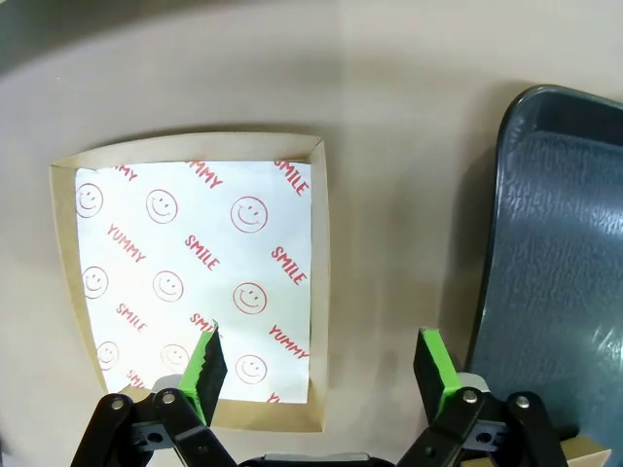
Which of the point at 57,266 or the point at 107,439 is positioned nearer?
the point at 107,439

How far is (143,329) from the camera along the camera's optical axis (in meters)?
0.180

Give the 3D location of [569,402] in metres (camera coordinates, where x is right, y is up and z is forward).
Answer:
(0.178, -0.113, 0.184)

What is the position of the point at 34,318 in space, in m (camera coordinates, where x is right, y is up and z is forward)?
(-0.203, -0.055, 0.193)

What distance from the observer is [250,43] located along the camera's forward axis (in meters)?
0.140

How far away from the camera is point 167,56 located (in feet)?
0.467

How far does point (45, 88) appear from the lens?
0.483 feet

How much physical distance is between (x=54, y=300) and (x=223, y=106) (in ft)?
0.555

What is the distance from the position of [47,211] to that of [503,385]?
0.965 ft

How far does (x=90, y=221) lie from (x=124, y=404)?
0.363 feet

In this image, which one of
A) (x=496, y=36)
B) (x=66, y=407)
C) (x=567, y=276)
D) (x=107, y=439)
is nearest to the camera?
(x=107, y=439)

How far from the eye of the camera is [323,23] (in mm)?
136

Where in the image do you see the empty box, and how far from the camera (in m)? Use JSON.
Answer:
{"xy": [321, 282], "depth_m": 0.166}

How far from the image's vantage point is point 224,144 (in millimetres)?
147

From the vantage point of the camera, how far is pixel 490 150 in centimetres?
14.9

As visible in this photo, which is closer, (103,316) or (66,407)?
(103,316)

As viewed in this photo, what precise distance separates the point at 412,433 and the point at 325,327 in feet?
0.341

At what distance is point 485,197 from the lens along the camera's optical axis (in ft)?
0.509
